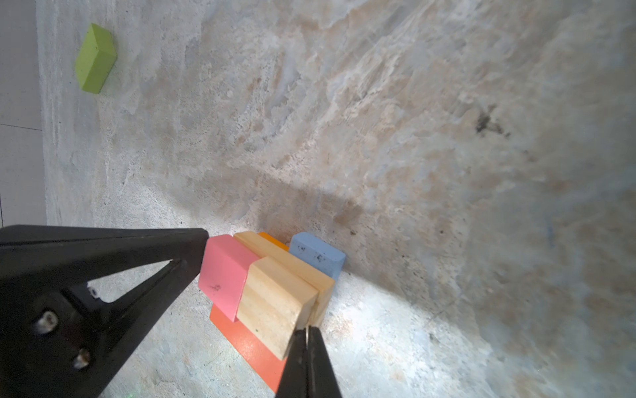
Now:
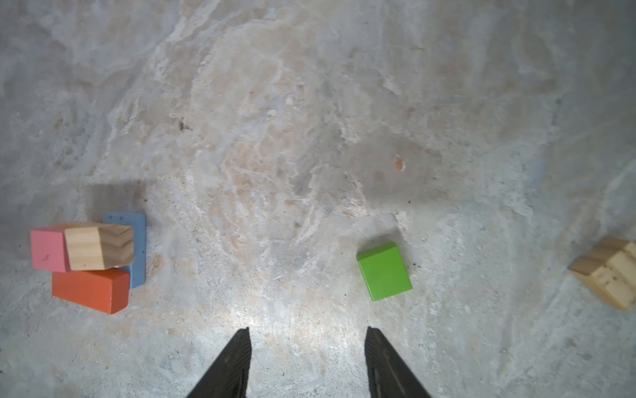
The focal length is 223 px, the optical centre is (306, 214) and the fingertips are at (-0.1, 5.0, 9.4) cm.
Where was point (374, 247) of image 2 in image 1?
out of view
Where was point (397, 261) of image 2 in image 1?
out of view
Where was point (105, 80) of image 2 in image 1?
[344, 18]
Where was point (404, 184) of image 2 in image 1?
out of view
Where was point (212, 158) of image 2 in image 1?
[541, 209]
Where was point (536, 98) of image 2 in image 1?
out of view
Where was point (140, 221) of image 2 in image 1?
[337, 265]
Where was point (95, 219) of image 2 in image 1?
[270, 231]
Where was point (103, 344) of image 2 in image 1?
[239, 373]
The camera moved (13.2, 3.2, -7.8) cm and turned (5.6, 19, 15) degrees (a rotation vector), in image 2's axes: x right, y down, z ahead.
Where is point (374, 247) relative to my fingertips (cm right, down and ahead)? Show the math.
Match in image 1: out of view, so can't triangulate
Depth by eye ≈ 17.2 cm
Right of the camera ≈ 5.2 cm
Down from the camera ≈ 2.4 cm
From the fingertips = (right, down, depth) - fingertips = (5.2, 2.4, 17.2) - (-0.1, 5.0, 9.4) = (5.3, -2.6, 7.8) cm
Between the fingers? no
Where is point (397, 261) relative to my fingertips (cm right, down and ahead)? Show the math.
Match in image 1: out of view, so can't triangulate
Depth by eye ≈ 15.5 cm
Right of the camera ≈ 6.3 cm
Down from the camera ≈ 3.1 cm
From the fingertips = (right, down, depth) - fingertips = (6.3, 3.1, 15.5) - (-0.1, 5.0, 9.4) = (6.4, -1.9, 6.1) cm
Between the fingers? no
